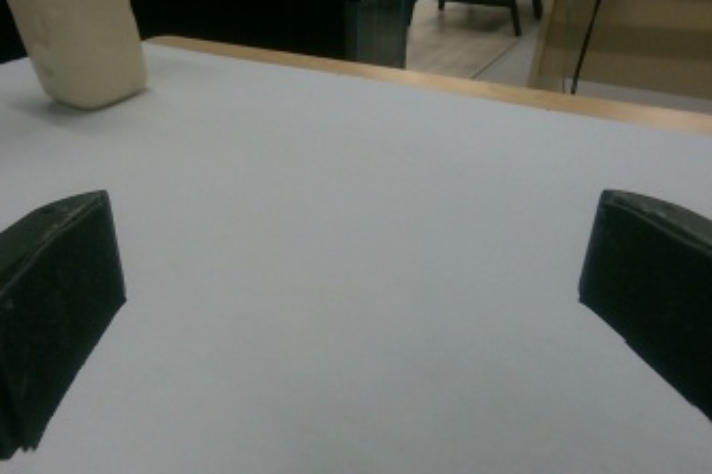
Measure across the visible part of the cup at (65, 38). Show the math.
Physical size ≈ 9.8 cm
Edges: (27, 49), (136, 20)
Size in pixels = √((136 - 27)² + (49 - 20)²) = 113 px
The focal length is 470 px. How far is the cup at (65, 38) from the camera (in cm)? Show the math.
Distance from the camera = focal length · physical size / size in pixels = 470 · 9.8 / 113 = 40.8 cm
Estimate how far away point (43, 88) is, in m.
0.443
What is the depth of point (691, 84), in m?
1.269
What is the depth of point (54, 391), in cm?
6.9
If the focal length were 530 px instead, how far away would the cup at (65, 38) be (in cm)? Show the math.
Distance from the camera = focal length · physical size / size in pixels = 530 · 9.8 / 113 = 46.0 cm
